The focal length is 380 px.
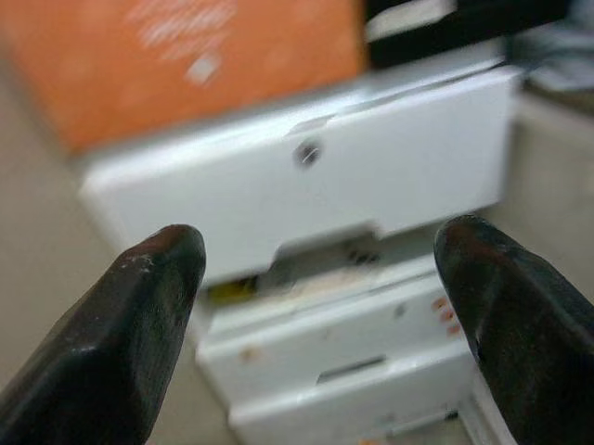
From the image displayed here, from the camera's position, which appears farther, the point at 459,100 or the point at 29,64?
the point at 459,100

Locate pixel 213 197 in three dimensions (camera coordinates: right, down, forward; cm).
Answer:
(-8.6, -2.3, 37.8)

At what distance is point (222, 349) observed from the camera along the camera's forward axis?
54.2 centimetres

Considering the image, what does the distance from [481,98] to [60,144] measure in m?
0.391

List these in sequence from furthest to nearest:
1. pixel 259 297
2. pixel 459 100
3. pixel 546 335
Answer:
pixel 259 297
pixel 459 100
pixel 546 335

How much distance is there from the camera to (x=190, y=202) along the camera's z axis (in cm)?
37.7

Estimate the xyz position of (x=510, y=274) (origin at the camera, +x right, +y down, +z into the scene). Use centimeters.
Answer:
(3.9, 1.0, 7.0)

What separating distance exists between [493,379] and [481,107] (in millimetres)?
351

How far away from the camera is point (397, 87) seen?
36.0cm

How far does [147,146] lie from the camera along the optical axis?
35.9cm

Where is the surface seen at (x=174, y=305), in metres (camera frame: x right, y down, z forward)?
(-0.027, 0.018, 0.080)

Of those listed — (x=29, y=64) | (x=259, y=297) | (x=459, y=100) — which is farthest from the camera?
(x=259, y=297)

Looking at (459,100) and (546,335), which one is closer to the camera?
(546,335)

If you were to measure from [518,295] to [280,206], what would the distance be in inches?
13.12

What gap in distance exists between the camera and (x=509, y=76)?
1.181 feet

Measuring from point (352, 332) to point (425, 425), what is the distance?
0.450 metres

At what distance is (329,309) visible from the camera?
53.5 cm

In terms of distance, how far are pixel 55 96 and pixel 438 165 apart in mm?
363

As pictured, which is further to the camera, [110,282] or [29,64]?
[29,64]

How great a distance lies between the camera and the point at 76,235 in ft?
1.076

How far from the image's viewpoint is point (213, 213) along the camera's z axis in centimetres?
38.8

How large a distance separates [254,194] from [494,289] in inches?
12.61

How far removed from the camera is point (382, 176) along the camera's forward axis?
1.288 feet
